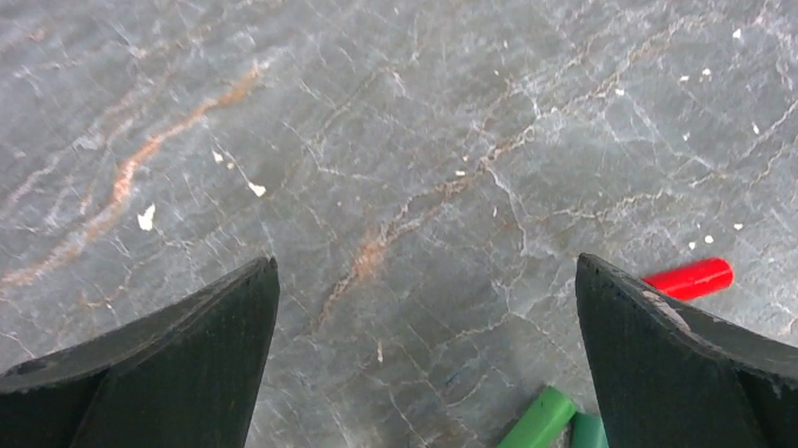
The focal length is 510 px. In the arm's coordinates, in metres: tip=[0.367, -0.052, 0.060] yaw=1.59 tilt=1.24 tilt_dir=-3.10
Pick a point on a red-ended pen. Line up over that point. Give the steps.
Red-ended pen: pixel (700, 279)
Spot straight below the gripper: (436, 298)
Gap right in the picture ≈ 0.099 m
Gap up in the picture ≈ 0.004 m
Picture right, in the arm's axes = (cos(yaw), sin(yaw)) = (cos(1.59), sin(1.59)) = (-0.019, 1.000)
Picture up, in the arm's axes = (-sin(yaw), cos(yaw)) = (-1.000, -0.019)
Move = gap right × picture right + gap up × picture up = 0.099 × (-0.019, 1.000) + 0.004 × (-1.000, -0.019) = (-0.006, 0.099) m
Goal = tip + move = (0.367, -0.052) + (-0.006, 0.099) = (0.361, 0.047) m
Length of the move = √((-0.006)² + 0.099²) = 0.099 m
Lined up to begin with (within 0.02 m)? 0.099 ≥ 0.02, so no
